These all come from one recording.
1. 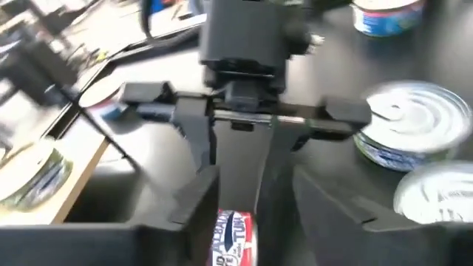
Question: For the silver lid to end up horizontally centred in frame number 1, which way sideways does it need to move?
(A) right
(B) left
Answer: B

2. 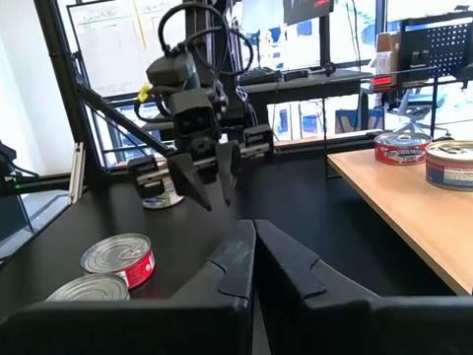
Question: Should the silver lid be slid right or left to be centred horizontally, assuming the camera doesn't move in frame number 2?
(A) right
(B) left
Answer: A

